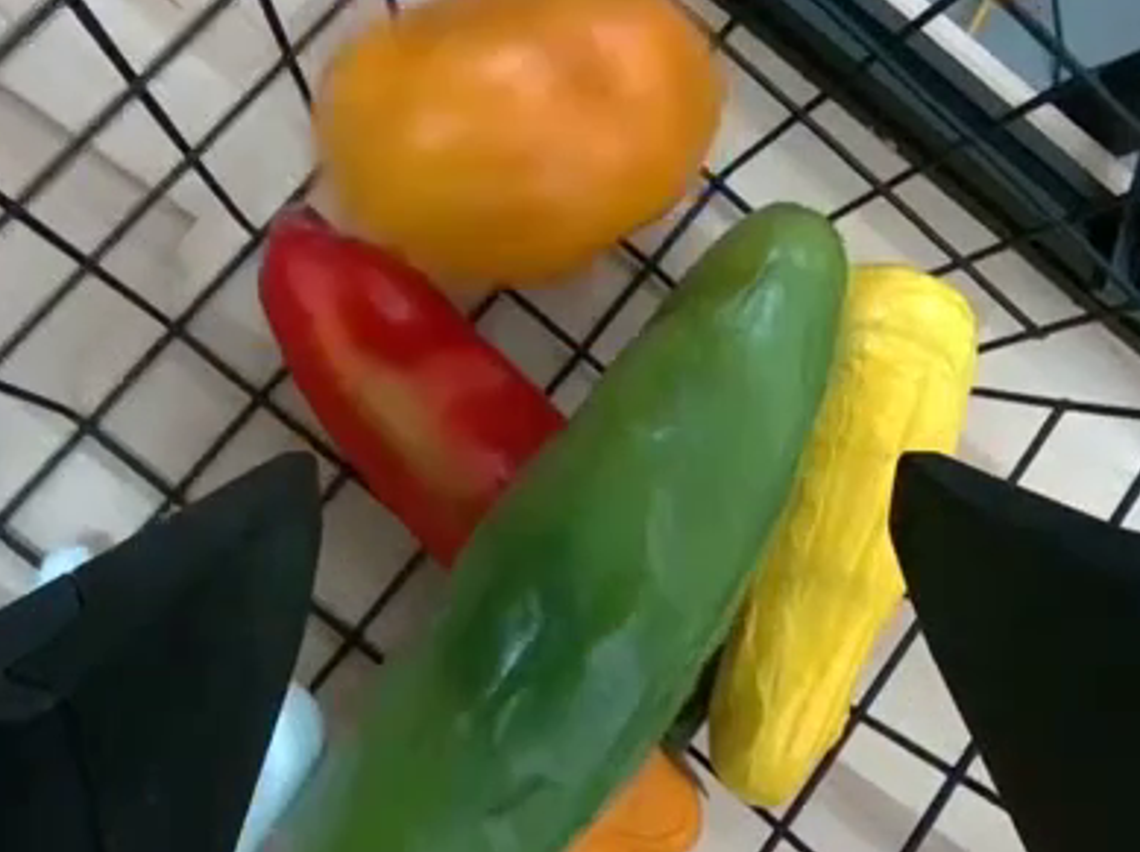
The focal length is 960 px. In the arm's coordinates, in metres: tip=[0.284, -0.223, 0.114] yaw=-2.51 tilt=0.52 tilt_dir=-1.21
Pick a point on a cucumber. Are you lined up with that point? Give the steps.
Cucumber: at (616, 525)
Where the gripper would land: (550, 493)
Error right in the image: about 0.010 m
Error up in the image: about -0.005 m
Image right, in the arm's axes = (cos(yaw), sin(yaw)) = (cos(-2.51), sin(-2.51)) = (-0.807, -0.590)
Image up, in the arm's axes = (-sin(yaw), cos(yaw)) = (0.590, -0.807)
Move = error right * image right + error up * image up = 0.010 * (-0.807, -0.590) + (-0.005) * (0.590, -0.807) = (-0.011, -0.002) m
Target = tip + move = (0.284, -0.223) + (-0.011, -0.002) = (0.273, -0.225) m
Distance to move = sqrt((-0.011)^2 + (-0.002)^2) = 0.011 m
Lined up (within 0.02 m)? 0.011 < 0.02, so yes
